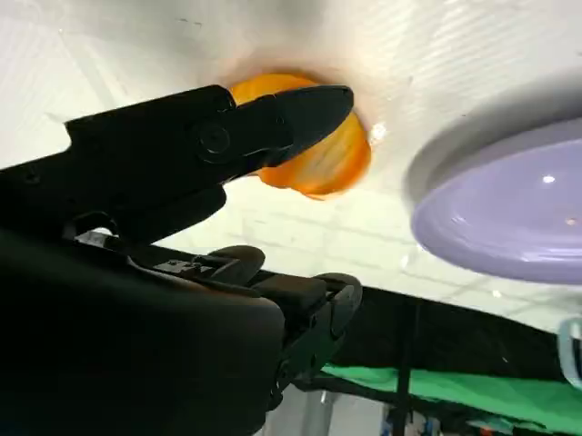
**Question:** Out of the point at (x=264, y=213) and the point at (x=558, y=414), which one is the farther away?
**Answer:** point at (x=558, y=414)

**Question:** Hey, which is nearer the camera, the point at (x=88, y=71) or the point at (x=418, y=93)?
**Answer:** point at (x=418, y=93)

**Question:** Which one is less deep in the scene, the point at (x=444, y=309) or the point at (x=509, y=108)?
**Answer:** point at (x=509, y=108)

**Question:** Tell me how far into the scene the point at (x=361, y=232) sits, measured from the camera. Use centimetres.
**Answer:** 34.4

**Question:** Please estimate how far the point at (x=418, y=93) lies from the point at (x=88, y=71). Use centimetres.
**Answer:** 19.8

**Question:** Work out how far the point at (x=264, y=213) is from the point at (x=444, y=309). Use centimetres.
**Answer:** 63.6

